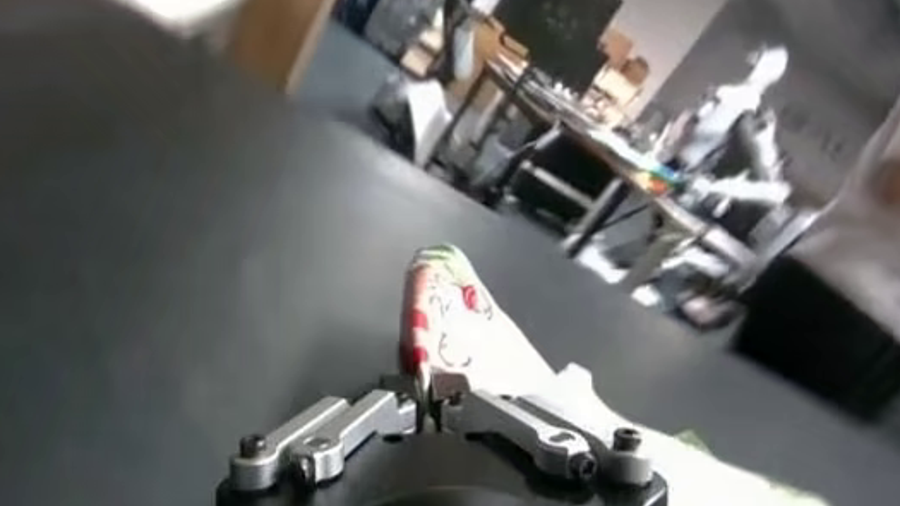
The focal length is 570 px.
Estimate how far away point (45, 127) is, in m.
0.30
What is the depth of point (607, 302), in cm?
58.2
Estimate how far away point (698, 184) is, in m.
2.51
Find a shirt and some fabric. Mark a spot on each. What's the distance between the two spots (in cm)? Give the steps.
Shirt: pixel (873, 247), depth ~ 97.3 cm
Fabric: pixel (808, 337), depth ~ 101.0 cm
Difference across the image ~ 18.3 cm
Depth difference = 101.0 - 97.3 = 3.7 cm
Total distance = sqrt(difference across the image**2 + depth difference**2) = sqrt(18.3**2 + 3.7**2) = 18.7 cm
